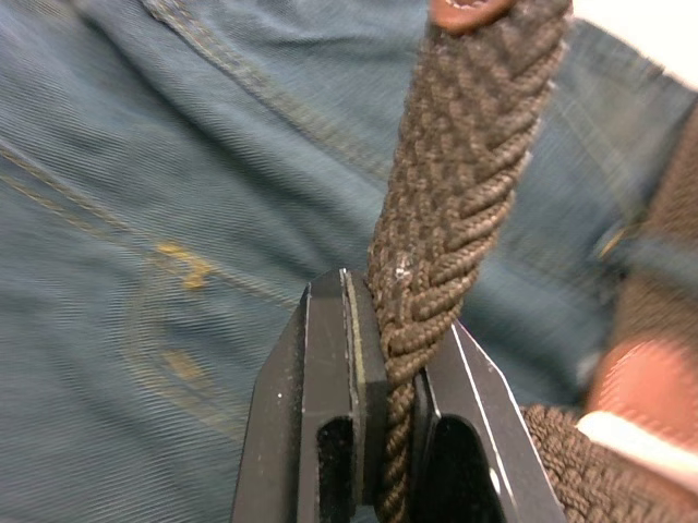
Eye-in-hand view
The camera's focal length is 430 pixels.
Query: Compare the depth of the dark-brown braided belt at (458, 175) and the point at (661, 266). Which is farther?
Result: The point at (661, 266)
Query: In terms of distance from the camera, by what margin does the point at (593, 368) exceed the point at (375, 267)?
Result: 53 mm
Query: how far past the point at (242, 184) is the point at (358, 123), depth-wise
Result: 21 mm
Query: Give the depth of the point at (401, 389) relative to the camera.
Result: 61 mm
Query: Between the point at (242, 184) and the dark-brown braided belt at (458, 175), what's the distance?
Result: 87 mm
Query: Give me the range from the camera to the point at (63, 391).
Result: 102 mm
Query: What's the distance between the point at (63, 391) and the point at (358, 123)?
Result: 120 mm
